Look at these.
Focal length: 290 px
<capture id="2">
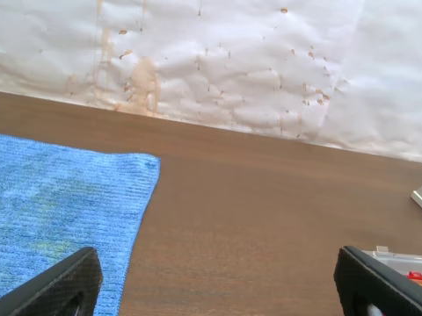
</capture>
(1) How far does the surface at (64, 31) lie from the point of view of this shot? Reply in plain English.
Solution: It's 51.4 cm away.
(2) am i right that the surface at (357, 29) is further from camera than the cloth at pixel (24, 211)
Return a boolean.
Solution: true
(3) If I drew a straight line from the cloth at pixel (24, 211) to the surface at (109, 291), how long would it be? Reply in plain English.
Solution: Estimated: 14.1 cm.
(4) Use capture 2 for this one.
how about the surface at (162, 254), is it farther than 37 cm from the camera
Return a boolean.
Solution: false
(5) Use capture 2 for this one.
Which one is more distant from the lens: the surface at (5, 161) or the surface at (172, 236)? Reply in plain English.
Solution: Probably the surface at (5, 161).
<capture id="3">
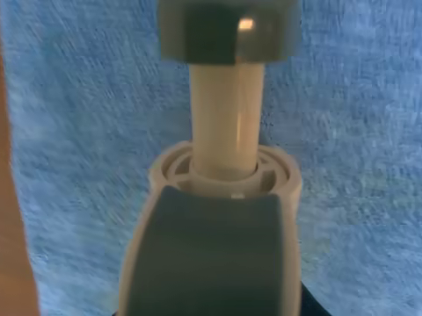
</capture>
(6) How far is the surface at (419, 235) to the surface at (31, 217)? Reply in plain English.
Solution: It comes to 20.9 cm.
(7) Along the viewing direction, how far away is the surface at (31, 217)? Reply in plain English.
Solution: Roughly 17.3 cm.
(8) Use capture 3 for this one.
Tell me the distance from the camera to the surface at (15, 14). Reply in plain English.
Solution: It's roughly 12.9 cm from the lens.
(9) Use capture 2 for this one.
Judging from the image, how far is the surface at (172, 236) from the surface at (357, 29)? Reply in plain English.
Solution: Estimated: 49.7 cm.
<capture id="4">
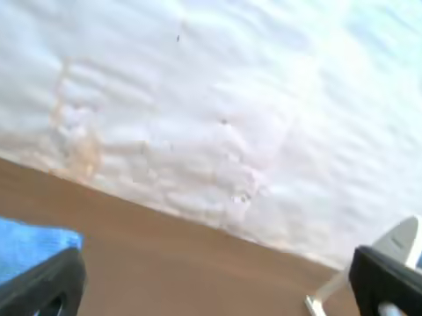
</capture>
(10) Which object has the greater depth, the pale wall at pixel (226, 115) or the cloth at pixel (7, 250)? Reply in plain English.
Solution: The pale wall is farther.
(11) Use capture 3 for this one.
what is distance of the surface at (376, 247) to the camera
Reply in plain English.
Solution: Roughly 13.7 cm.
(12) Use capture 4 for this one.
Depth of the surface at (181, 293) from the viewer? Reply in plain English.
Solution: Roughly 45.8 cm.
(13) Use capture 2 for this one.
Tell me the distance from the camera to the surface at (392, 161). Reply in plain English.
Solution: Close to 62.2 cm.
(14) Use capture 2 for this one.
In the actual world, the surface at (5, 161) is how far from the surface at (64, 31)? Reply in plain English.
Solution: That's roughly 27.2 cm.
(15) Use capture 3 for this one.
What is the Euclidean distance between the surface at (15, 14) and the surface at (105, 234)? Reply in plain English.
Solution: About 11.9 cm, straight-line.
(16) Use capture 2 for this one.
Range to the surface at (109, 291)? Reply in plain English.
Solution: I'd say 24.9 cm.
